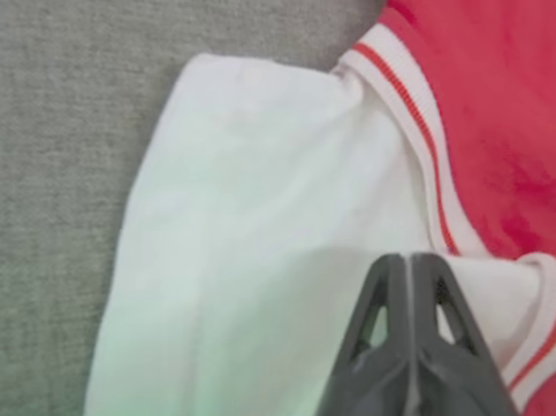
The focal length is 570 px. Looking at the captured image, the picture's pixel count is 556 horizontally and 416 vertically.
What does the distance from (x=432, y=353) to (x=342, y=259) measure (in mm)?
58

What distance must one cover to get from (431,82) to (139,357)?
10.0 centimetres

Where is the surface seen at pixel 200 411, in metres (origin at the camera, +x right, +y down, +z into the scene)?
(-0.014, 0.039, 0.117)

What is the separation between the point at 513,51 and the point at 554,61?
19 mm

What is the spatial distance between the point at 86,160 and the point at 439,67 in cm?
9.4

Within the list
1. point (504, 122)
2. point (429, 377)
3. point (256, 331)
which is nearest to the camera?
point (429, 377)

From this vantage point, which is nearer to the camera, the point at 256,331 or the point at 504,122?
the point at 256,331

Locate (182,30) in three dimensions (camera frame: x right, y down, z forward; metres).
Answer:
(-0.023, -0.044, 0.146)

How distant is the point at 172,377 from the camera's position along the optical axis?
0.381 ft

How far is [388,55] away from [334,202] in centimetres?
4.7

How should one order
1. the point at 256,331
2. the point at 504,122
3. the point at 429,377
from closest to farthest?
1. the point at 429,377
2. the point at 256,331
3. the point at 504,122

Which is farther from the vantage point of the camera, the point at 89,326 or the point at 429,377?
the point at 89,326

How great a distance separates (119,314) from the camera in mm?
121

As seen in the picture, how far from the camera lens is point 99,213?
0.421 ft

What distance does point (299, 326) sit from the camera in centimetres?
12.5

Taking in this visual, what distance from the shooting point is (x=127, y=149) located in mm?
133

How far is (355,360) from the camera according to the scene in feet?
0.251

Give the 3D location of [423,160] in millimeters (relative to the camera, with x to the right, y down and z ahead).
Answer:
(37, -12, 143)

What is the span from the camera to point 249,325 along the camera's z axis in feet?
0.397

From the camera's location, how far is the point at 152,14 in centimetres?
14.6

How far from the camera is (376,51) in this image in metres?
0.152
